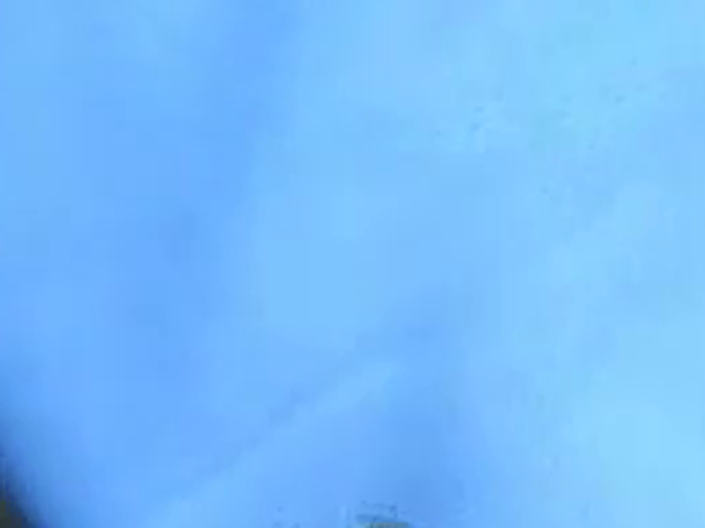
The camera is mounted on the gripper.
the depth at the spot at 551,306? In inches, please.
5.4 inches
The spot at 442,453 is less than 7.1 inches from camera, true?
Yes
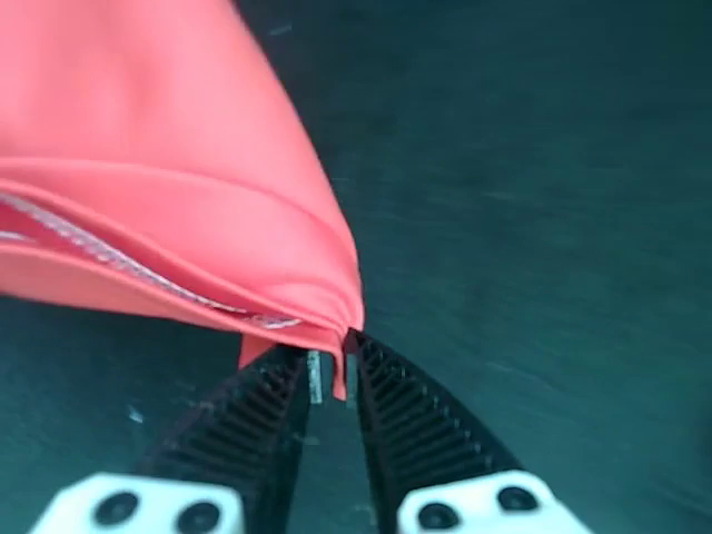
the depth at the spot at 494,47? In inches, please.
6.5 inches
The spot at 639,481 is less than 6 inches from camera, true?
No
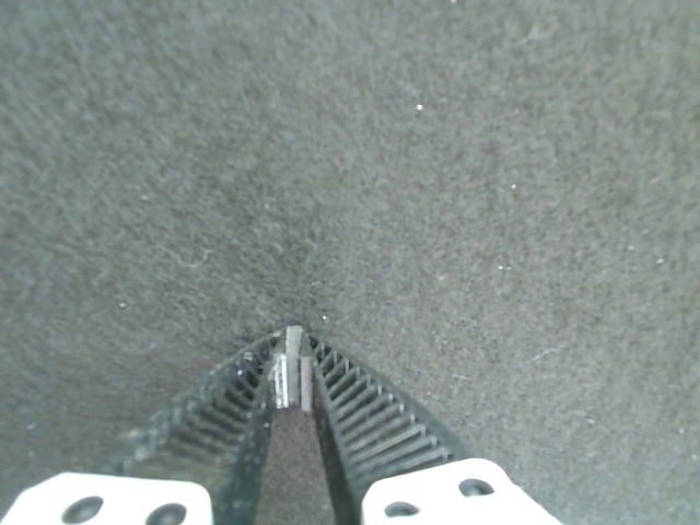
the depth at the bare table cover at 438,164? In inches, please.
5.3 inches
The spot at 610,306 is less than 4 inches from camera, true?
No
